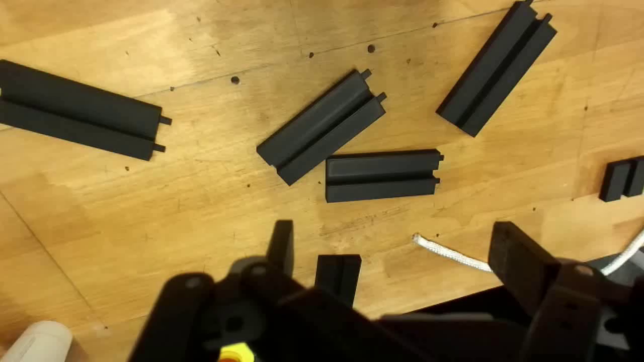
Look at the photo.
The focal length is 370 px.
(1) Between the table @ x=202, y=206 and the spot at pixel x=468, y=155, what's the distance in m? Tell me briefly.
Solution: approx 0.368 m
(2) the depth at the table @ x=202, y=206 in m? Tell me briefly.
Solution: Approximately 0.483 m.
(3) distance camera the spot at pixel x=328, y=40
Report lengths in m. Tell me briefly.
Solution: The camera is 0.411 m from the spot at pixel x=328, y=40.
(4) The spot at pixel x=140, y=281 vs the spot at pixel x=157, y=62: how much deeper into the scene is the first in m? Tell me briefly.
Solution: 0.131 m behind.
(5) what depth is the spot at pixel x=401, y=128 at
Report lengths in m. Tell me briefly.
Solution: Its depth is about 0.477 m.
